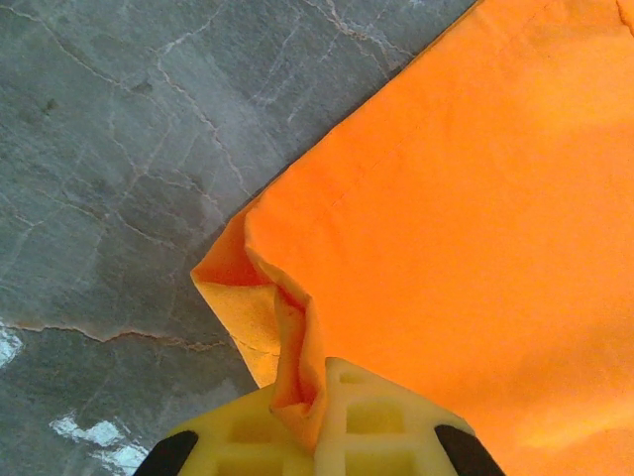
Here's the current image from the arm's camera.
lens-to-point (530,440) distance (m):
0.158
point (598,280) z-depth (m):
0.175
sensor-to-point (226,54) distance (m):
0.114
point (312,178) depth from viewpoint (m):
0.126
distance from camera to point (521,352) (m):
0.158
